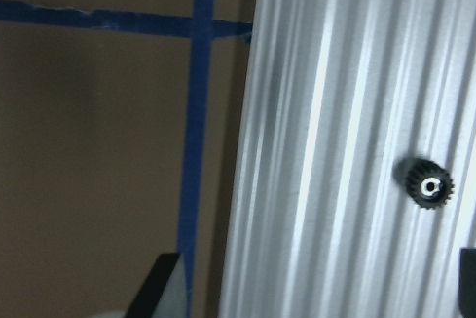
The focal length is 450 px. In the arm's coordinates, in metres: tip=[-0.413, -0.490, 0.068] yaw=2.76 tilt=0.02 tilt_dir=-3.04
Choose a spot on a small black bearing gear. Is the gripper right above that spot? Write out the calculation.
Small black bearing gear: pixel (429, 180)
Going straight down, the gripper lands at: (306, 196)
Gap right in the picture ≈ 0.060 m
Gap up in the picture ≈ 0.010 m
Picture right, in the arm's axes = (cos(yaw), sin(yaw)) = (cos(2.76), sin(2.76)) = (-0.928, 0.372)
Picture up, in the arm's axes = (-sin(yaw), cos(yaw)) = (-0.372, -0.928)
Move = gap right × picture right + gap up × picture up = 0.060 × (-0.928, 0.372) + 0.010 × (-0.372, -0.928) = (-0.059, 0.013) m
New position = tip + move = (-0.413, -0.490) + (-0.059, 0.013) = (-0.472, -0.477) m
Distance to move = √((-0.059)² + 0.013²) = 0.060 m
Lined up (within 0.02 m)? 0.060 ≥ 0.02, so no
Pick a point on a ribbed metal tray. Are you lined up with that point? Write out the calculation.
Ribbed metal tray: pixel (424, 17)
Going straight down, the gripper lands at: (306, 196)
Gap right in the picture ≈ 0.058 m
Gap up in the picture ≈ 0.089 m
Picture right, in the arm's axes = (cos(yaw), sin(yaw)) = (cos(2.76), sin(2.76)) = (-0.928, 0.372)
Picture up, in the arm's axes = (-sin(yaw), cos(yaw)) = (-0.372, -0.928)
Move = gap right × picture right + gap up × picture up = 0.058 × (-0.928, 0.372) + 0.089 × (-0.372, -0.928) = (-0.087, -0.061) m
New position = tip + move = (-0.413, -0.490) + (-0.087, -0.061) = (-0.500, -0.551) m
Distance to move = √((-0.087)² + (-0.061)²) = 0.106 m
Lined up (within 0.02 m)? 0.106 ≥ 0.02, so no
